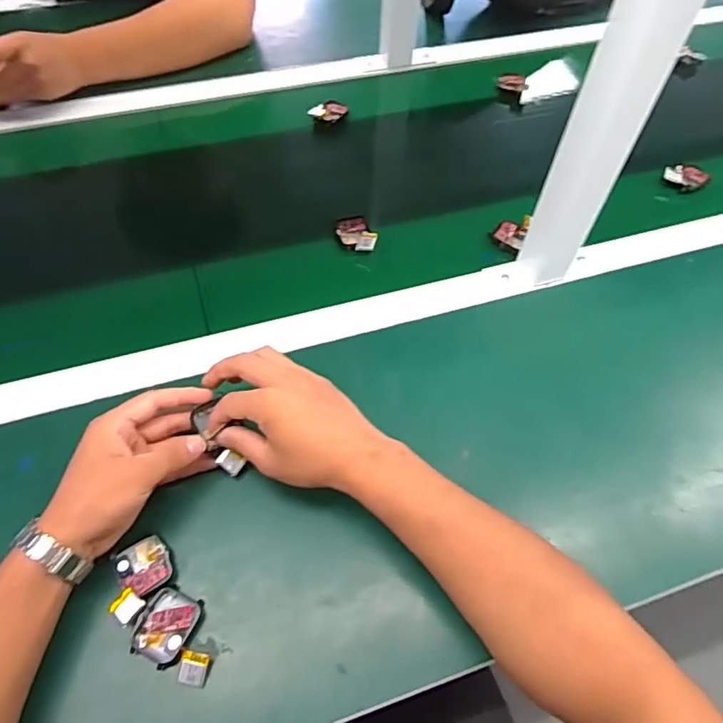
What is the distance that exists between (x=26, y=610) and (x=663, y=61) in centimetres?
55.9

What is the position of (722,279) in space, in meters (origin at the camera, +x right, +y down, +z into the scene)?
(0.396, -0.090, 0.599)

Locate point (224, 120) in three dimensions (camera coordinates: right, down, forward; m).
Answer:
(-0.252, -0.443, 1.006)

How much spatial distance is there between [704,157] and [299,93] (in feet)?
3.17

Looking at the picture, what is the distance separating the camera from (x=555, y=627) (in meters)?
0.34

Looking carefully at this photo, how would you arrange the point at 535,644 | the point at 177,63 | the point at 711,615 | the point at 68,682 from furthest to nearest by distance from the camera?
the point at 711,615 > the point at 177,63 > the point at 68,682 > the point at 535,644

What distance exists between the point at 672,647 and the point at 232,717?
91.3 centimetres

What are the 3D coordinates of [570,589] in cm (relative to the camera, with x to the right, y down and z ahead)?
(13.2, 14.4, 34.7)

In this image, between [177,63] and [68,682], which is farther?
[177,63]

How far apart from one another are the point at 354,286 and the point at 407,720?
0.45 meters

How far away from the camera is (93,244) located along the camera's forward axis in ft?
3.33

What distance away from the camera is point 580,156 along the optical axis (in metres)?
0.45

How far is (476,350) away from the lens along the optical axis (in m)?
0.53

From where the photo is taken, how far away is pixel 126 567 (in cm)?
40.4

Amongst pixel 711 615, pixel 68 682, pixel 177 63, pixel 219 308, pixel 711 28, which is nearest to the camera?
pixel 68 682

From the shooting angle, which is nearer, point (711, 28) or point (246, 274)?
point (246, 274)

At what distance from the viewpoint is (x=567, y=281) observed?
572 millimetres

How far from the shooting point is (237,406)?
402 mm

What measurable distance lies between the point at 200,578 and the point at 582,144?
45.4cm

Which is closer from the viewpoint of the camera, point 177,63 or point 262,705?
point 262,705

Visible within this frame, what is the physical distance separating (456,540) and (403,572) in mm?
66

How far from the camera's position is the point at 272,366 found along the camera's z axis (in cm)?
41.3

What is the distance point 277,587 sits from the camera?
1.333ft
